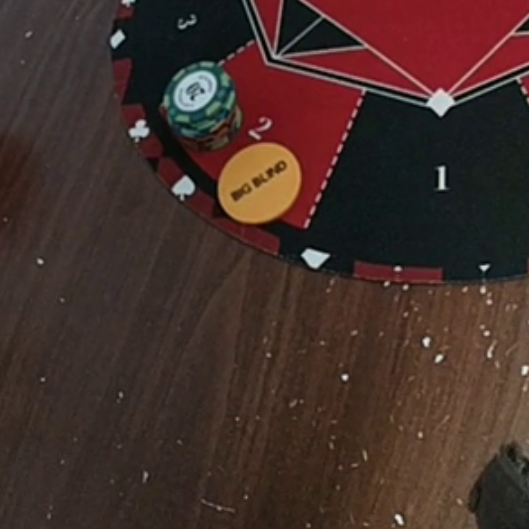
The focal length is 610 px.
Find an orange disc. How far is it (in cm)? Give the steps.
Position in the image: (260, 183)
Opposite edges: (219, 184), (300, 184)
Span in pixels = 300 - 219 = 81 px
Actual span ≈ 4.7 cm
Distance from the camera = focal length * actual span / span in pixels = 610 * 4.7 / 81 = 35.4 cm
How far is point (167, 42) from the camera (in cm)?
42.1
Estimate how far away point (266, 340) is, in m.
0.297
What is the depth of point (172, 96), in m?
0.342
